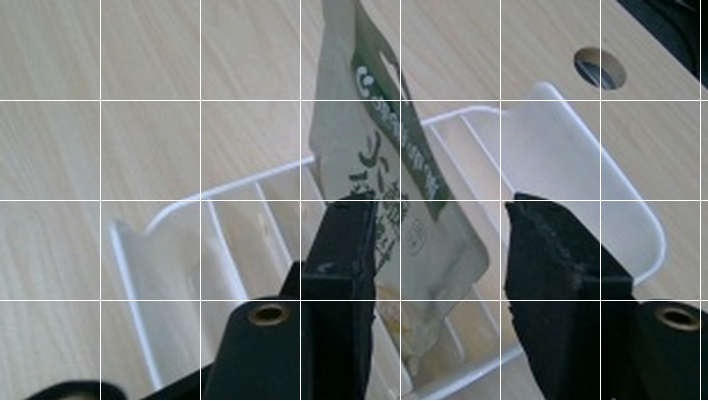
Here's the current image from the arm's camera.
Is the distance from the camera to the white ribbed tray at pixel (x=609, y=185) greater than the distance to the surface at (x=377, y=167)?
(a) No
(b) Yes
(b)
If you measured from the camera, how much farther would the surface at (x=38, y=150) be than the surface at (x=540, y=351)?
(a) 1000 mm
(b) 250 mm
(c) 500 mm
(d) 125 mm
(b)
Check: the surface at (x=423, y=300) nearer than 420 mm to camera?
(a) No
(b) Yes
(b)
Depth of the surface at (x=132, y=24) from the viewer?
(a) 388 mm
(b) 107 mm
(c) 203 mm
(a)
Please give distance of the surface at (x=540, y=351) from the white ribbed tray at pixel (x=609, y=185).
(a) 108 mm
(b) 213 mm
(b)
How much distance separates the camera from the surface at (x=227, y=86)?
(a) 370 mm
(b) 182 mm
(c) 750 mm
(a)
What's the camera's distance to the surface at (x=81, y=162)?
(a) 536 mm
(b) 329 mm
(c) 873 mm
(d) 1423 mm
(b)
